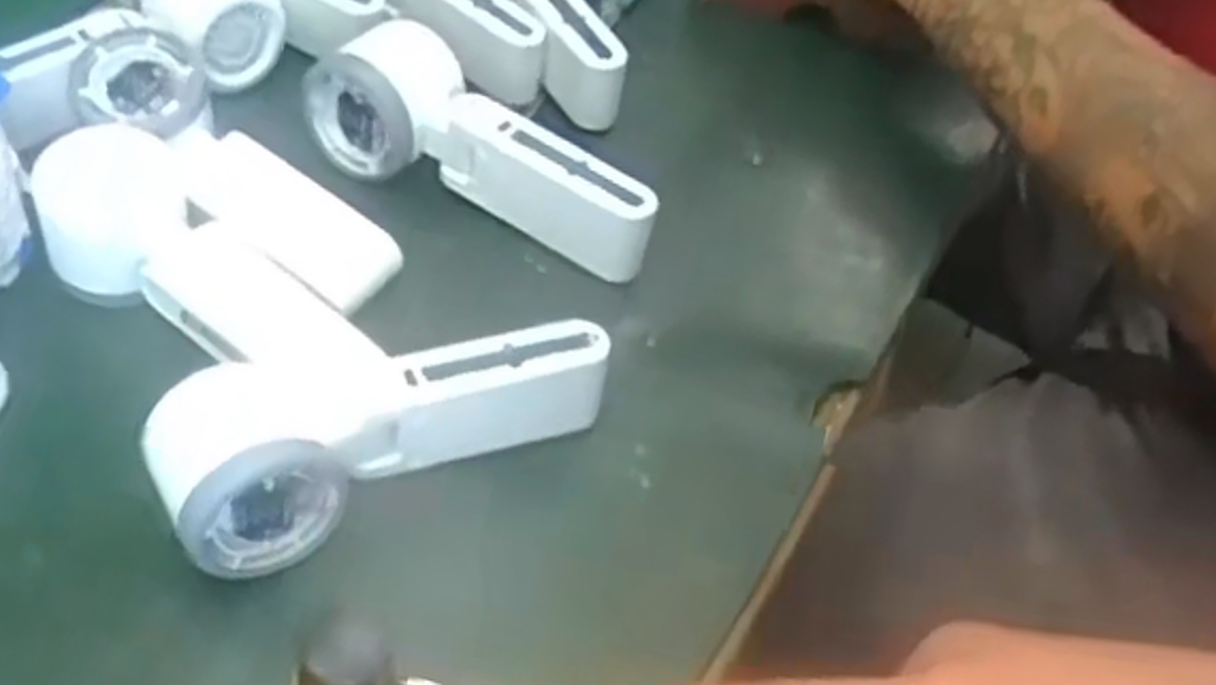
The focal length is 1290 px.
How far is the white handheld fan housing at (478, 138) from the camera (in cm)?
56.8
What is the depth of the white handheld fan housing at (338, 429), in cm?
45.9
